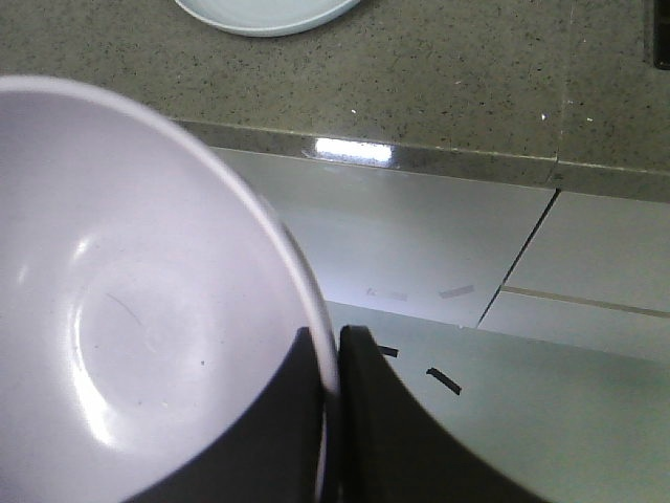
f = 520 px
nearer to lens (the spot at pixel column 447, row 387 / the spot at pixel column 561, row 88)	The spot at pixel column 561, row 88.
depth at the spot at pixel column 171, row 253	150 millimeters.
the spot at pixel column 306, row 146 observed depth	434 millimeters.
